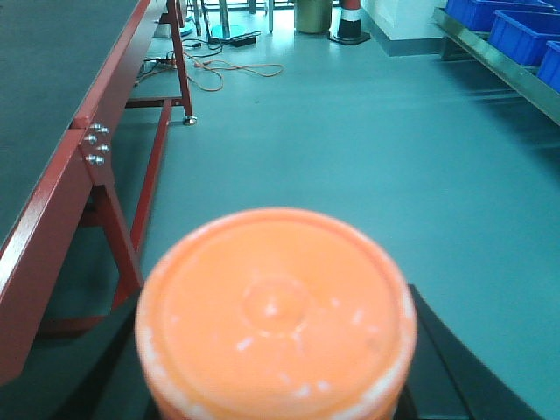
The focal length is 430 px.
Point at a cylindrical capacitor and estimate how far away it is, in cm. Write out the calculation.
Location: (276, 311)
Edges: (136, 314), (415, 314)
Size in pixels = 415 - 136 = 279 px
Physical size: about 5.5 cm
Distance = focal length * physical size / size in pixels = 430 * 5.5 / 279 = 8.5 cm
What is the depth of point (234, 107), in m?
2.35
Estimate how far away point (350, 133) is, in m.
2.13
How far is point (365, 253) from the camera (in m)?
0.10
